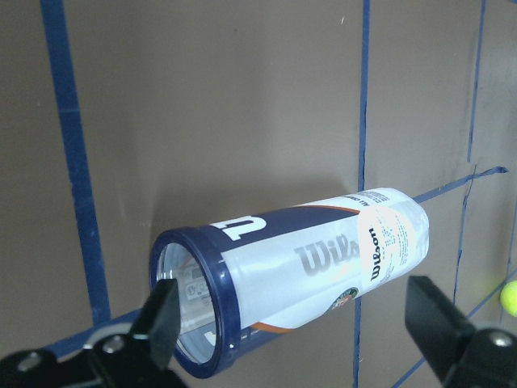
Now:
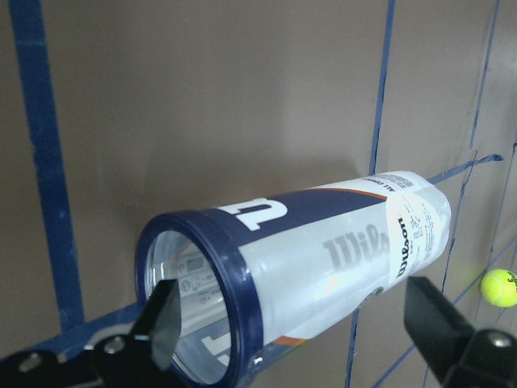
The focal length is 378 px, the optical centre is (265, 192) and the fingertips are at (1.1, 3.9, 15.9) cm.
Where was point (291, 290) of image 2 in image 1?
[264, 287]
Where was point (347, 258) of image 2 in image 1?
[317, 261]
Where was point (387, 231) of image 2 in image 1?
[357, 239]
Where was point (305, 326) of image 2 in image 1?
[280, 316]
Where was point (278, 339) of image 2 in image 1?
[254, 324]
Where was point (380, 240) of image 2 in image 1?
[350, 247]
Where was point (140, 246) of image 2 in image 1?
[152, 256]
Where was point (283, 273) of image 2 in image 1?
[257, 274]
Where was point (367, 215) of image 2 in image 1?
[338, 226]
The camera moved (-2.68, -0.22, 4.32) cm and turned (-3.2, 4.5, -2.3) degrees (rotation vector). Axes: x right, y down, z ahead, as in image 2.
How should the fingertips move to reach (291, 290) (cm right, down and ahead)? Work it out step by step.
Match in image 1: (264, 287)
Lens distortion: small
Without the rotation = (264, 287) rotated by (3.2, -4.5, 2.3) degrees = (231, 264)
Parallax in x = 231 − 291 = -60 px
Pixels from centre = 231 − 265 = -34 px
Depth = (focal length × move right − pixels from centre × move ahead) ÷ parallax = (378 × (-2.68) − (-34) × 4.32) ÷ (-60) = (-1013.04 − (-146.88)) ÷ (-60) = -866.16 ÷ (-60) = 14.4 cm
Right of the camera = (x − centre x) × depth ÷ focal length = (291 − 265) × 14.4 ÷ 378 = 1.0 cm
Down from the camera = (y − centre y) × depth ÷ focal length = (290 − 192) × 14.4 ÷ 378 = 3.7 cm
From the fingertips = (right, down, depth) − fingertips = (1.0, 3.7, 14.4) − (1.1, 3.9, 15.9) = (-0.1, -0.2, -1.5) cm
Between the fingers? yes
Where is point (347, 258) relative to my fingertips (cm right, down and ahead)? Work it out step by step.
Match in image 1: (317, 261)
Lens distortion: small
Without the rotation = (317, 261) rotated by (3.2, -4.5, 2.3) degrees = (284, 240)
Parallax in x = 284 − 347 = -63 px
Pixels from centre = 284 − 265 = 19 px
Depth = (focal length × move right − pixels from centre × move ahead) ÷ parallax = (378 × (-2.68) − 19 × 4.32) ÷ (-63) = (-1013.04 − 82.08) ÷ (-63) = -1095.12 ÷ (-63) = 17.4 cm
Right of the camera = (x − centre x) × depth ÷ focal length = (347 − 265) × 17.4 ÷ 378 = 3.8 cm
Down from the camera = (y − centre y) × depth ÷ focal length = (258 − 192) × 17.4 ÷ 378 = 3.0 cm
From the fingertips = (right, down, depth) − fingertips = (3.8, 3.0, 17.4) − (1.1, 3.9, 15.9) = (2.7, -0.9, 1.5) cm
Between the fingers? no
